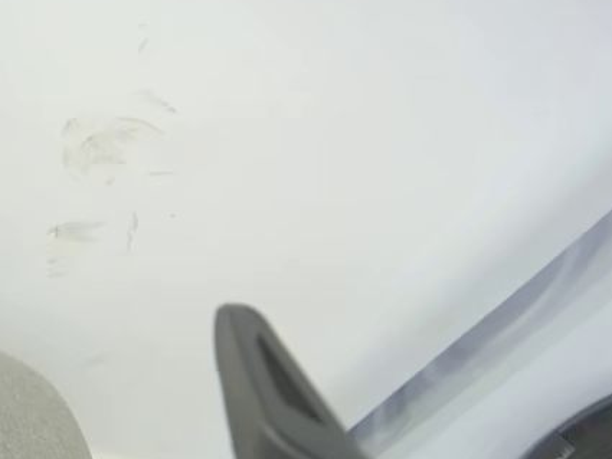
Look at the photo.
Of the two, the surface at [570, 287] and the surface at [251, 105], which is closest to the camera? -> surface at [251, 105]
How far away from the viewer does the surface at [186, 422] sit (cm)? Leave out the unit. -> 87
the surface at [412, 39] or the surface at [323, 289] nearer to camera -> surface at [412, 39]
